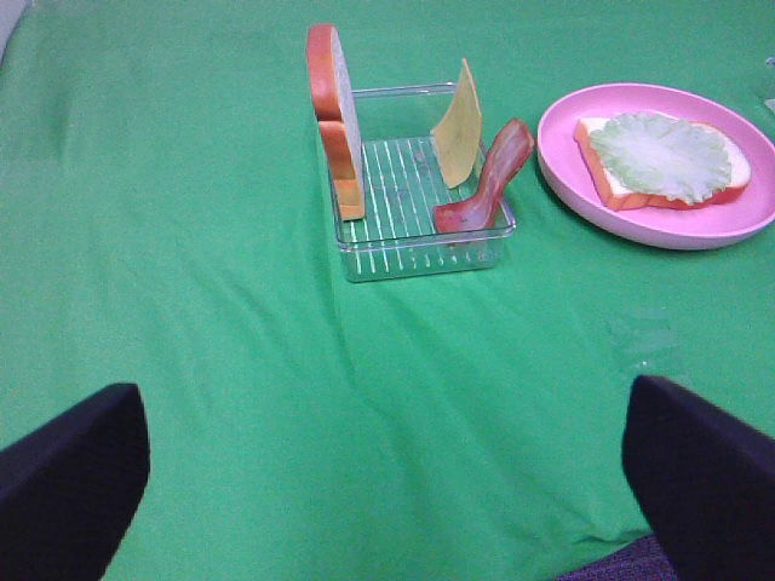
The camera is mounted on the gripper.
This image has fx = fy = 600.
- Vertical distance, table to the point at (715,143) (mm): 33
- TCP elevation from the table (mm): 252
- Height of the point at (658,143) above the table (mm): 31
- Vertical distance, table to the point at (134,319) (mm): 0
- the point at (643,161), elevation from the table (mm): 31
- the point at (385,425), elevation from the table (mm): 0
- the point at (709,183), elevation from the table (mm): 29
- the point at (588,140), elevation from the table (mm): 24
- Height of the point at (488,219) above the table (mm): 25
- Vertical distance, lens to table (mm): 364
